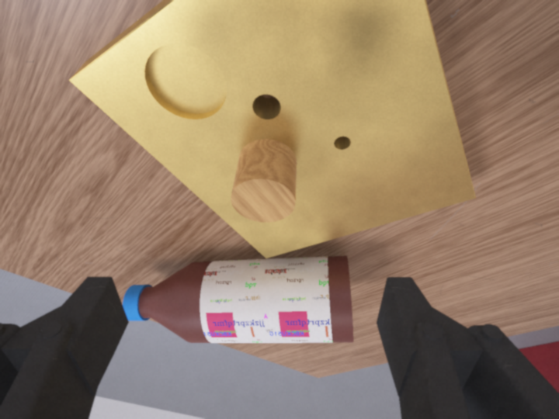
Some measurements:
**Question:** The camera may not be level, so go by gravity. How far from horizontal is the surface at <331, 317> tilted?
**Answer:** 40 deg

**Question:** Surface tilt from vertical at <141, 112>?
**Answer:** 90 deg

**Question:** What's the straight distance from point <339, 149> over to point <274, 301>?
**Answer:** 123 mm

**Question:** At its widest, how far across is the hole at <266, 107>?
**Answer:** 13 mm

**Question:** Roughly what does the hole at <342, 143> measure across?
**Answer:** 8 mm

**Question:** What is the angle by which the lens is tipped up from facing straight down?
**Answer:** 49 deg

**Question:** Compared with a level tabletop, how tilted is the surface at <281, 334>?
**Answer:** 13 deg

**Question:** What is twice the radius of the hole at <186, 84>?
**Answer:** 36 mm

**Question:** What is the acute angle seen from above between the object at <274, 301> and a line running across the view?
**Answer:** 9 deg

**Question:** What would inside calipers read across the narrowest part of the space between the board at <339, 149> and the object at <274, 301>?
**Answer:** 9 mm

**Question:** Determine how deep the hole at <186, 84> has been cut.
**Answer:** 5 mm

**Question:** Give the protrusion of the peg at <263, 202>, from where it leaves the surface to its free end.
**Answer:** 29 mm

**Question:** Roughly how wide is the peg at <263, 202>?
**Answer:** 31 mm

